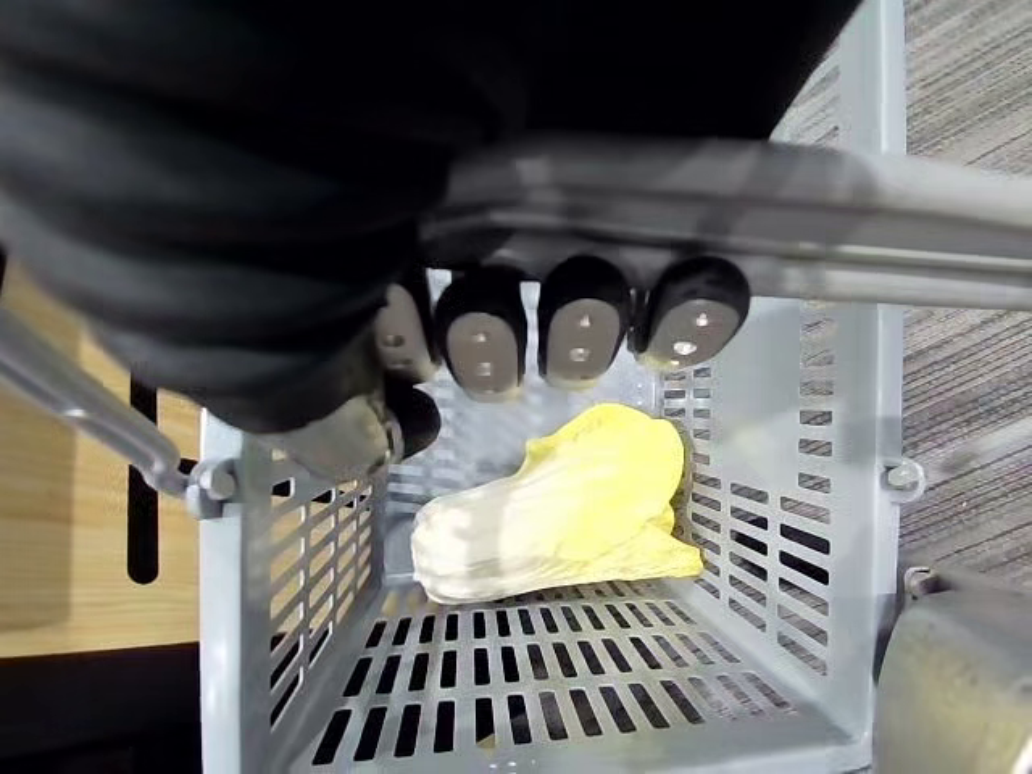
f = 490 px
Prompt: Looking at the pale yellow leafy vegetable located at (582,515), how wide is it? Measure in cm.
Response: 9.2 cm

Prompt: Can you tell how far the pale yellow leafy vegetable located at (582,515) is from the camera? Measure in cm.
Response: 30.9 cm

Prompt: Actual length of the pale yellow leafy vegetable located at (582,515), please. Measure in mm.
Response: 168 mm

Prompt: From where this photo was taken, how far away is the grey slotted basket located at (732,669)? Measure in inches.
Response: 9.5 in

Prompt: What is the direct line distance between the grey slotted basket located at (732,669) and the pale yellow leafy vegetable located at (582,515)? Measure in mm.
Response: 111 mm

